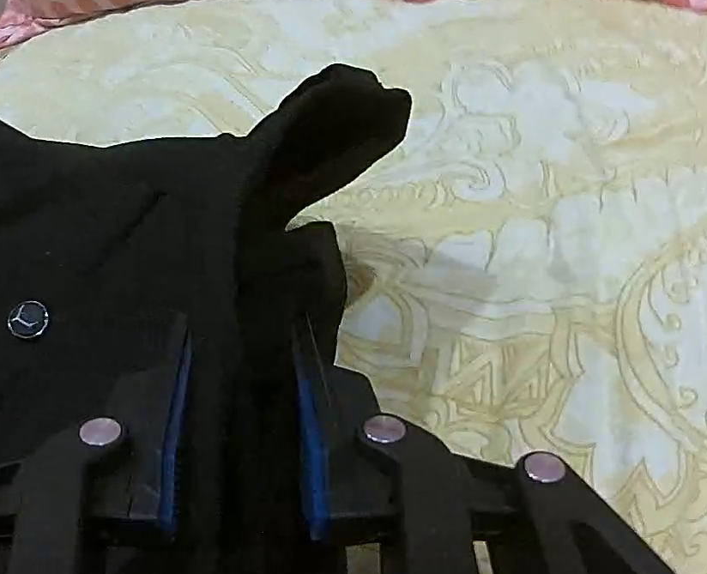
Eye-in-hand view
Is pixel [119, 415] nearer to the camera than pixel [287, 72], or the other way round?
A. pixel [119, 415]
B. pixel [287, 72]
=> A
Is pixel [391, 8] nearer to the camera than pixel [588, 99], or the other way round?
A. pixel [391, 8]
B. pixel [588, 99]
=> B
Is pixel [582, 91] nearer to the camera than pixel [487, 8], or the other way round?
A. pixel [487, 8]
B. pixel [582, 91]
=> B
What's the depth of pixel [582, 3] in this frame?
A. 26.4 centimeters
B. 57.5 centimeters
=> A
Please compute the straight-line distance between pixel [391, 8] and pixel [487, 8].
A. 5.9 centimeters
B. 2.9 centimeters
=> A
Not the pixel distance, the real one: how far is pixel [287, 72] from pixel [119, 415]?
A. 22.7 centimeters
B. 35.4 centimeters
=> A
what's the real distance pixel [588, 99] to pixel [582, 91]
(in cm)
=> 0.6 centimeters.
